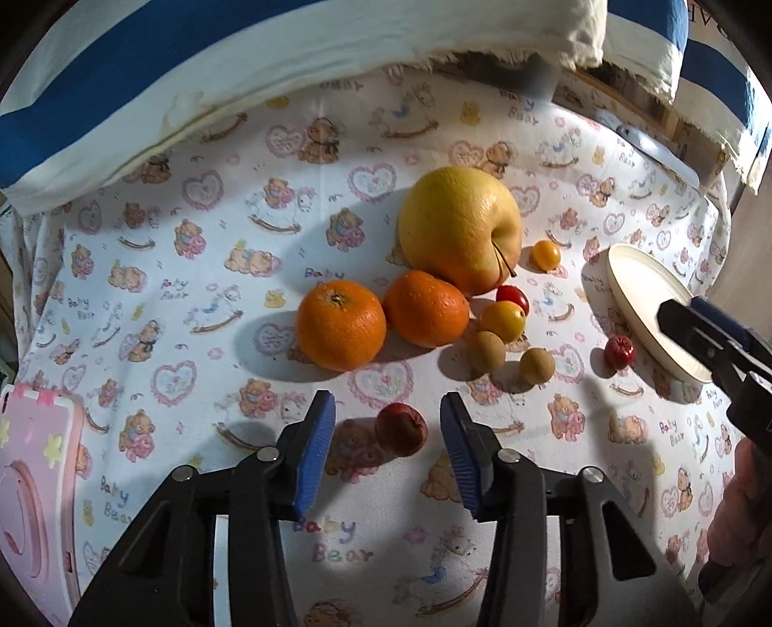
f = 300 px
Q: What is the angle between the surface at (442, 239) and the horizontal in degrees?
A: ~70 degrees.
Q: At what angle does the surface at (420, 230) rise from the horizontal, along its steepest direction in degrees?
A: ~76 degrees.
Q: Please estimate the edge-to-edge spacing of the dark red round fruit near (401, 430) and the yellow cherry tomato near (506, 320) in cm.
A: ~7.2 centimeters.
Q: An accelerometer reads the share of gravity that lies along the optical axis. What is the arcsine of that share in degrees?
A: ~49 degrees.
